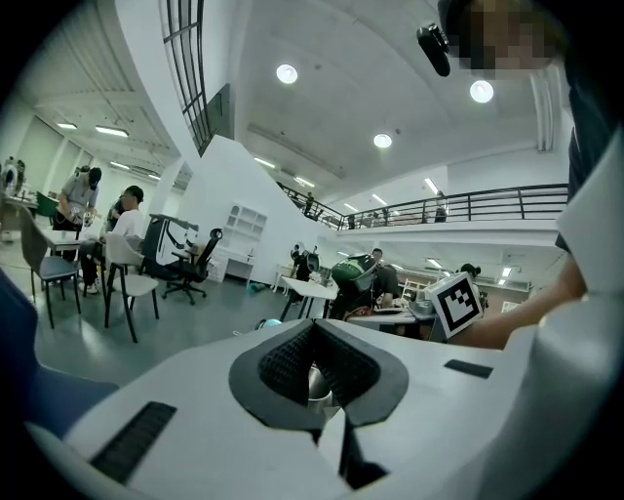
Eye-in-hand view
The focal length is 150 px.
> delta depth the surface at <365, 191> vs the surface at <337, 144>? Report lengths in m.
approximately 2.50 m
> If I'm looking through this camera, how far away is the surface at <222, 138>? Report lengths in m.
approximately 3.61 m
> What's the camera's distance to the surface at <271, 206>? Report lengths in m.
approximately 4.41 m
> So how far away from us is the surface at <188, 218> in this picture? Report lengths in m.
approximately 3.30 m
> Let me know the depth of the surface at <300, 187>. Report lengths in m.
approximately 10.14 m
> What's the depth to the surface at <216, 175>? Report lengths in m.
approximately 3.60 m
